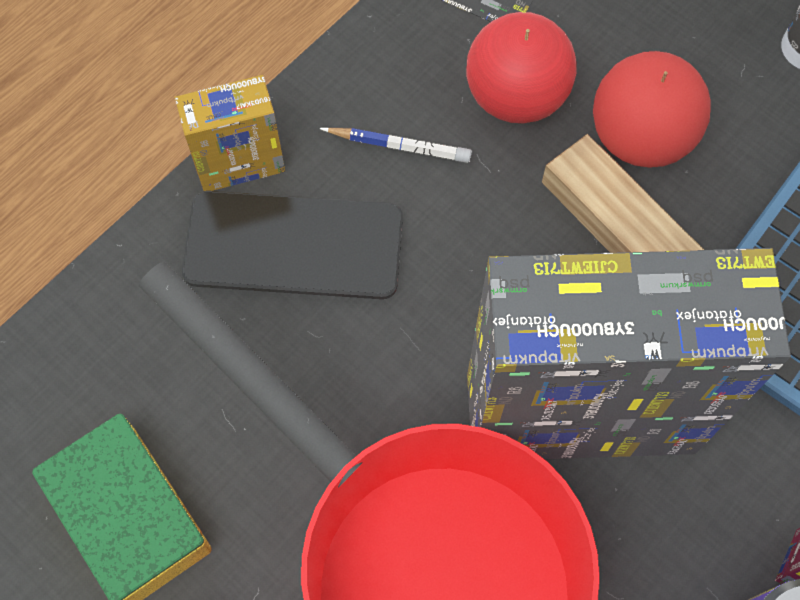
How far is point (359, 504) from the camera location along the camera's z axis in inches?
29.89

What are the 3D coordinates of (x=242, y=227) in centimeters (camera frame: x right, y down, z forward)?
(-11.4, -5.2, 82.9)

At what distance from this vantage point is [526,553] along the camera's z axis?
748 millimetres

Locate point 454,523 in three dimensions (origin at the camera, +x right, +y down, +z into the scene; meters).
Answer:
(0.036, 0.147, 0.755)

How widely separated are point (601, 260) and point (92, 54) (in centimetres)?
123.8

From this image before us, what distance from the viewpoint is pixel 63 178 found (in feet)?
5.21

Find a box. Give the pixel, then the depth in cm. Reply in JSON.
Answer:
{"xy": [623, 348], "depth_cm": 58.7}

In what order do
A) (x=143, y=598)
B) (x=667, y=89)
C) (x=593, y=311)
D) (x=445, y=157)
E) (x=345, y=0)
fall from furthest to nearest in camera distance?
(x=345, y=0), (x=445, y=157), (x=667, y=89), (x=143, y=598), (x=593, y=311)

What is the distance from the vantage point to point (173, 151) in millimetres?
1603

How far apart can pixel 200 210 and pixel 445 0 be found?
0.861 ft

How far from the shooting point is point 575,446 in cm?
74.5

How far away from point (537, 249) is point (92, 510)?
35.6 cm

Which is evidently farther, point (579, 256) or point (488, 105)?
point (488, 105)

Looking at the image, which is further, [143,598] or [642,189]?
[642,189]

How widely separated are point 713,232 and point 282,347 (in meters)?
0.32

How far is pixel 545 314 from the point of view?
59.4cm

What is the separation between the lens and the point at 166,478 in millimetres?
764

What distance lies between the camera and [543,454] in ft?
2.50
